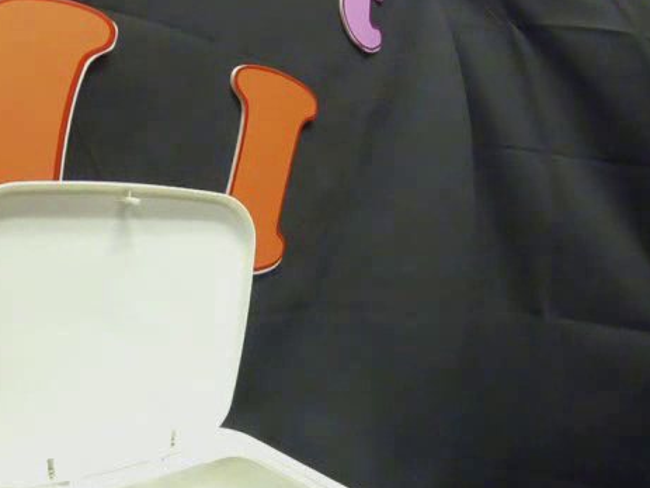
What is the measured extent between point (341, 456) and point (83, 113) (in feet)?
2.50

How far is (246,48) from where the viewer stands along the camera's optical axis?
0.56m

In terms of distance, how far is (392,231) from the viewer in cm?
79.7

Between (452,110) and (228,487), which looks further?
(452,110)

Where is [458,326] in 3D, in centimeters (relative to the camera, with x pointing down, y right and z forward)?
(17.4, 28.2, 89.2)

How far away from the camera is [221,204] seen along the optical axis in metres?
0.33

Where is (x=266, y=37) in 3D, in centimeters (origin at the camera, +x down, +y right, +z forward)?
(-34.0, -5.4, 58.6)

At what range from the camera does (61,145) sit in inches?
14.55

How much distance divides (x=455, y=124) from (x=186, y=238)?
0.77m

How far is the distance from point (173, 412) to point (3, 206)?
0.21 m

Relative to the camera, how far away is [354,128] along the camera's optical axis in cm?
77.4

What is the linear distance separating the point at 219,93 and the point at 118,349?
396 mm

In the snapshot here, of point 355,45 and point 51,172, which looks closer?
point 51,172

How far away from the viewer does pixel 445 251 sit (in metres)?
0.88

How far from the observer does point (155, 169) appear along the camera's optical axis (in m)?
0.46

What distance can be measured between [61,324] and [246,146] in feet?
1.30

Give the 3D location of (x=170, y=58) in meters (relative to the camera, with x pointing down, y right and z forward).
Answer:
(-0.252, -0.152, 0.462)

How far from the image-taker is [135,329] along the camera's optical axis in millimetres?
276

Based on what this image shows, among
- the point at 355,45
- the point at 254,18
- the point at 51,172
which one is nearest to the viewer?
the point at 51,172

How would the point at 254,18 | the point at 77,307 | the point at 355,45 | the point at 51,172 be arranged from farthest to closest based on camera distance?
the point at 355,45, the point at 254,18, the point at 51,172, the point at 77,307

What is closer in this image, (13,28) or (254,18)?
(13,28)

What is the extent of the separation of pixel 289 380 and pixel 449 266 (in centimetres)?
41.5

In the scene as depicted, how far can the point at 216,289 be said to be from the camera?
1.083 ft
